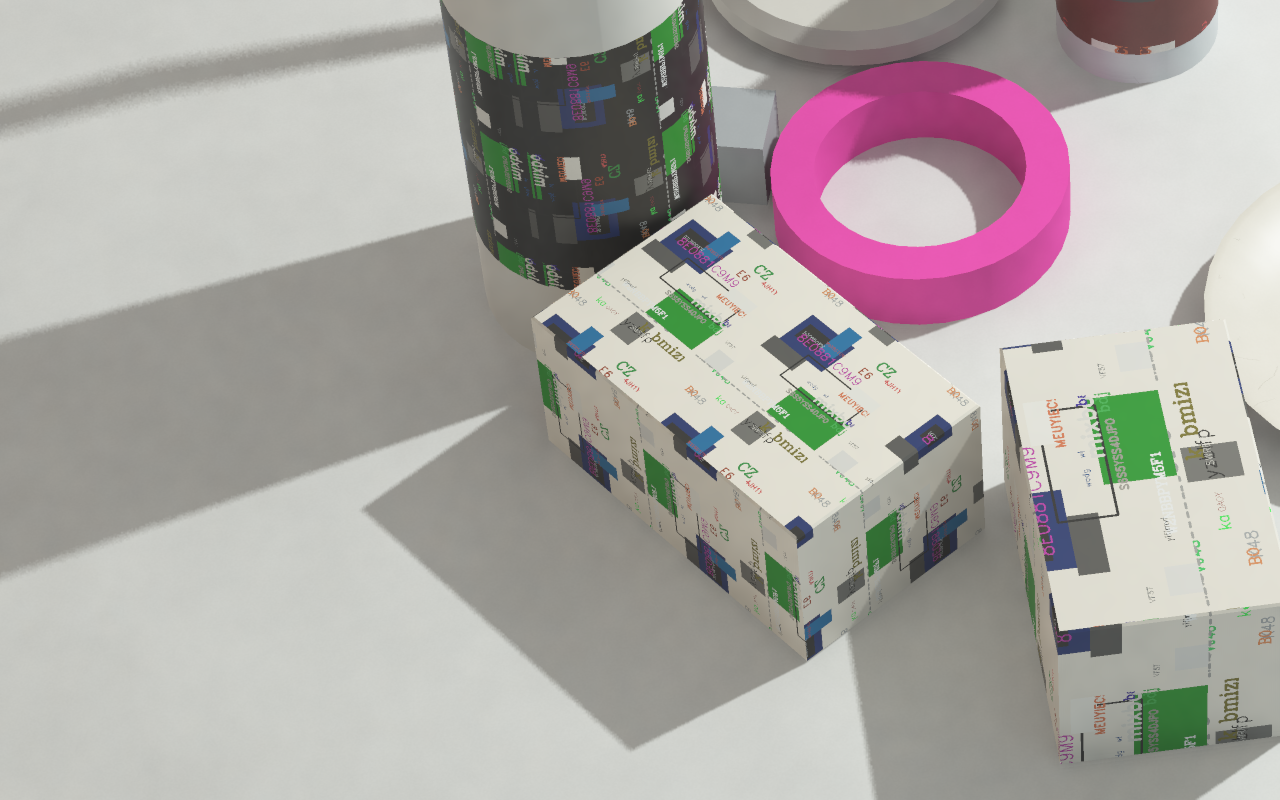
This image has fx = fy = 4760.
What's the distance to the box at x=1143, y=540 from the camera position? Answer in m. Round it.
1.5

I need the width of the roll of tape. Answer in m. Round it.
0.1

